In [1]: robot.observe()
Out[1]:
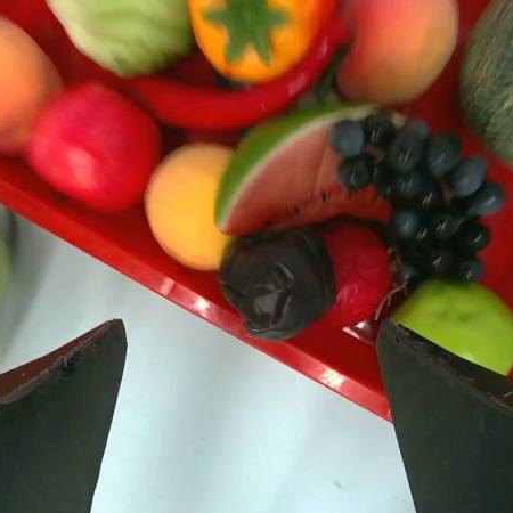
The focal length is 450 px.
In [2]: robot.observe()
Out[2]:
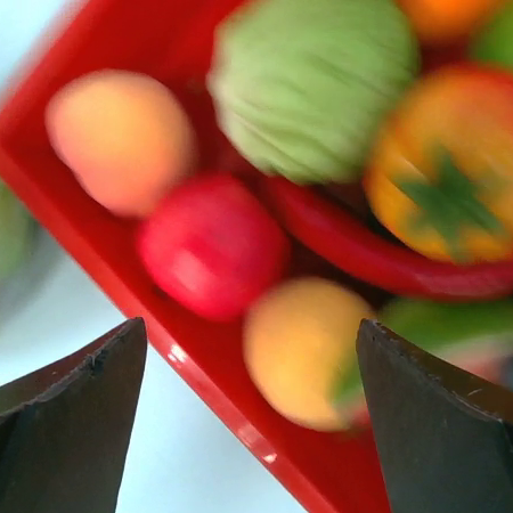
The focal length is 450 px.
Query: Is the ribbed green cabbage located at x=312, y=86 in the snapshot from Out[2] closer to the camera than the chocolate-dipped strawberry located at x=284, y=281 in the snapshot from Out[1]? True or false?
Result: True
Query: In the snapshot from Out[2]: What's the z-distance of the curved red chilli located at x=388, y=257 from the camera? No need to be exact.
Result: About 212 millimeters
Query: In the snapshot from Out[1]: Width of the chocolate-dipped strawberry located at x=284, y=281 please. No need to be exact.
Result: About 56 millimeters
